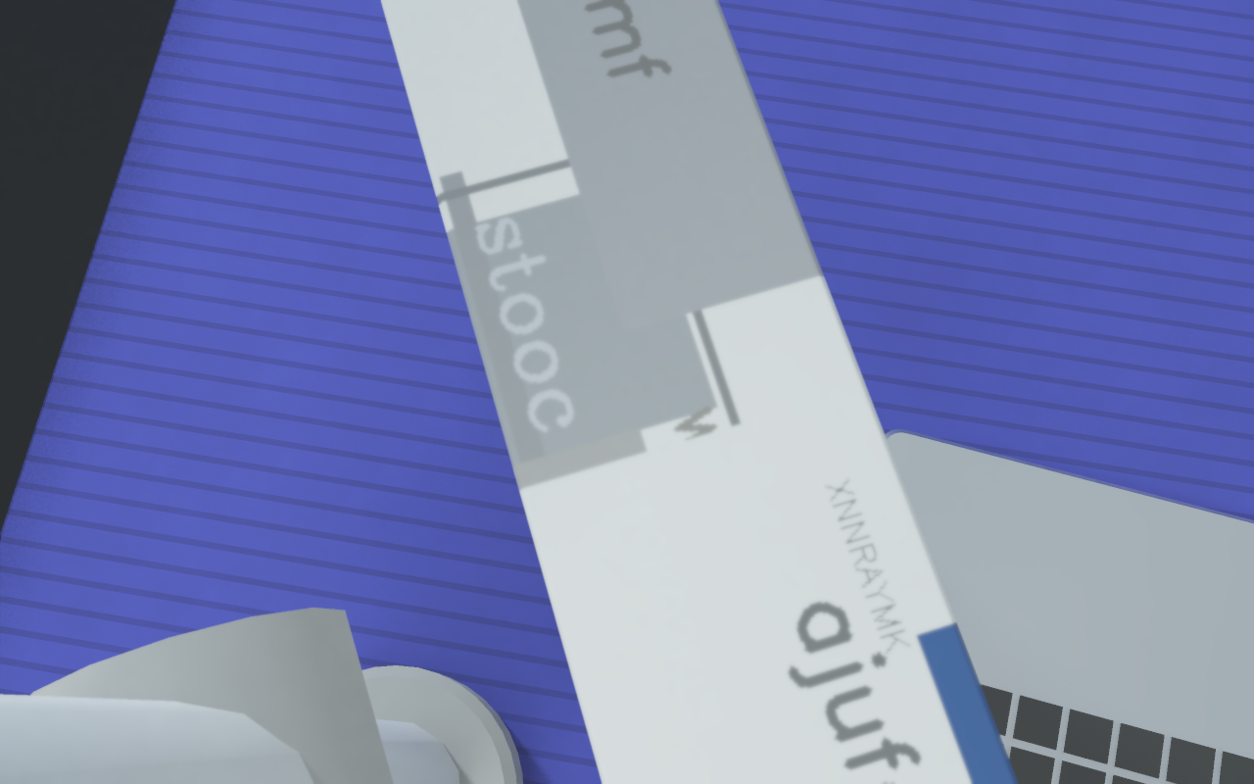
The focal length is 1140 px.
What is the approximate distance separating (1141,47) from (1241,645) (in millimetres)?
271

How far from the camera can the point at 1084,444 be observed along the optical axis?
0.470 meters

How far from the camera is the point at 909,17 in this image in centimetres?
53.0

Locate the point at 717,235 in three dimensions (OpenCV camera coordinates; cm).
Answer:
(1.4, -2.4, 17.5)

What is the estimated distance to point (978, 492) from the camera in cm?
45.2

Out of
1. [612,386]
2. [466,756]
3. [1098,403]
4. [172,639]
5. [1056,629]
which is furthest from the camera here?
[1098,403]

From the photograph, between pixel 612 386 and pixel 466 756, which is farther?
pixel 466 756

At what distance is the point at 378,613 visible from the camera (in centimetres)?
44.9

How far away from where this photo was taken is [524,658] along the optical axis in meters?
0.444

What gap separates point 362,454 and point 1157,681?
1.055 feet

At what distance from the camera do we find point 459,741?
40.2 centimetres

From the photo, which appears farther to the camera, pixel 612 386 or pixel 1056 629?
pixel 1056 629

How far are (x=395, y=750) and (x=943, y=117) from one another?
36.4 centimetres

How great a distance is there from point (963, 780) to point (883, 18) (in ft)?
1.463

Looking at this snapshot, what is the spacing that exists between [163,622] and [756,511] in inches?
14.01

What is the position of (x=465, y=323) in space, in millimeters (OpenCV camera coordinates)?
(-68, -29, 485)

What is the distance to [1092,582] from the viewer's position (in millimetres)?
442

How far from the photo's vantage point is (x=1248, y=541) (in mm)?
447

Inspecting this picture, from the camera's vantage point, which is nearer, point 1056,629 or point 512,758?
point 512,758

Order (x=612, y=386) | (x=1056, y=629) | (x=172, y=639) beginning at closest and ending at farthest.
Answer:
(x=612, y=386), (x=172, y=639), (x=1056, y=629)

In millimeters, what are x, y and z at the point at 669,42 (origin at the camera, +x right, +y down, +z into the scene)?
(7, -57, 185)

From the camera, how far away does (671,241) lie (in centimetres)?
17.5

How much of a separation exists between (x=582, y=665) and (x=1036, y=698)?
0.326 m
